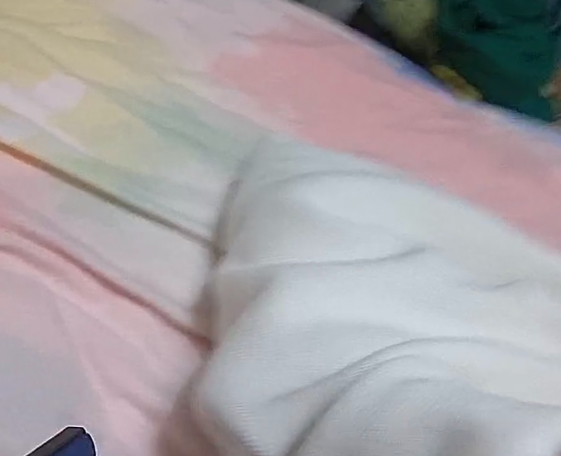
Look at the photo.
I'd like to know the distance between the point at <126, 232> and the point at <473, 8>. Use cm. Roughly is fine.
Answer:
127
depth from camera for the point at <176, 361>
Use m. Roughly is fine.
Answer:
0.24
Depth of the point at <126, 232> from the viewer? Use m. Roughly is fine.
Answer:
0.28
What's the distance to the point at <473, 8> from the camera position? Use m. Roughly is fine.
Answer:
1.32
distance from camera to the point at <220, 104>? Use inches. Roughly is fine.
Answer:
18
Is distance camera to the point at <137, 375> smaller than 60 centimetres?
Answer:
Yes.
